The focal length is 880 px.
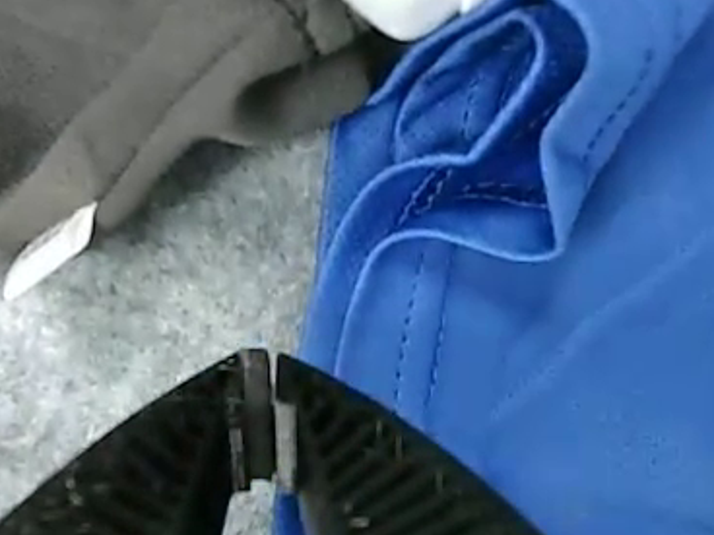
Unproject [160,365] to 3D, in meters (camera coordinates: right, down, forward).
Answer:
(-0.036, 0.018, 0.159)

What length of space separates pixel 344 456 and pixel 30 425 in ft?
0.26

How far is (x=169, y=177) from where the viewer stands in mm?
157

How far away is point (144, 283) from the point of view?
0.16 meters

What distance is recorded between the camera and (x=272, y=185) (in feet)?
0.52

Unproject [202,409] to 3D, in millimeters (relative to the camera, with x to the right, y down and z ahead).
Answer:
(-20, 19, 116)

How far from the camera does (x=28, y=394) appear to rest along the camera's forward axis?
0.16 m

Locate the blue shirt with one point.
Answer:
(641, 264)

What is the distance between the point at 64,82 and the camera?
0.487 ft

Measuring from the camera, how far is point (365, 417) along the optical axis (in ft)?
0.38

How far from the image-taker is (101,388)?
0.521 ft

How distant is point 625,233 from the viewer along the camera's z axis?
0.15 m

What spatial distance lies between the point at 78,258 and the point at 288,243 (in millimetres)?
38

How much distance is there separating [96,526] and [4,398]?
2.95 inches
